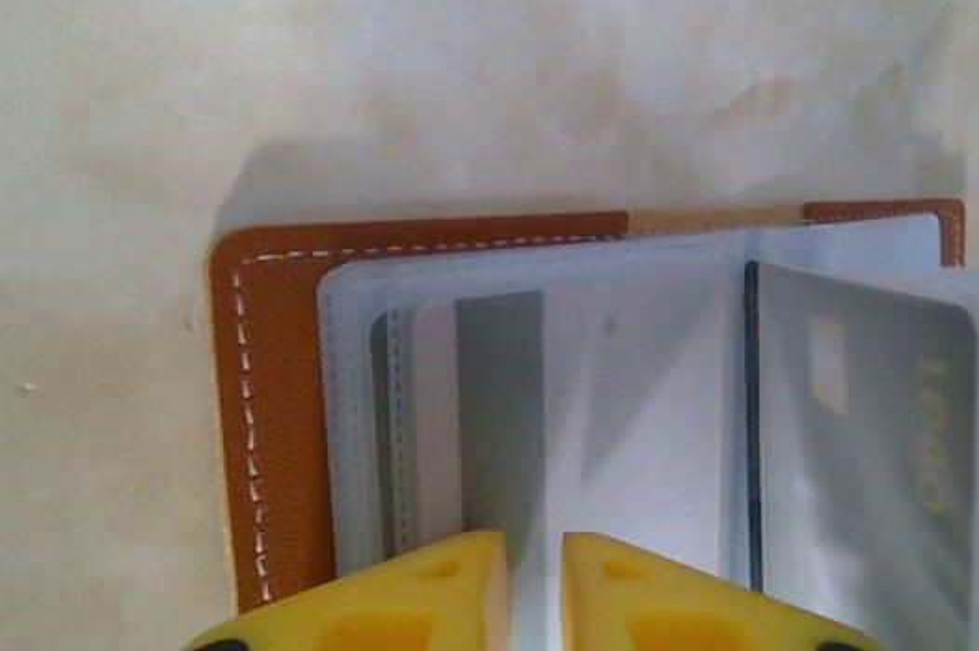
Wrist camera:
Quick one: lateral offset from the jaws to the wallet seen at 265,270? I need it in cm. Estimate: 2.9 centimeters left.
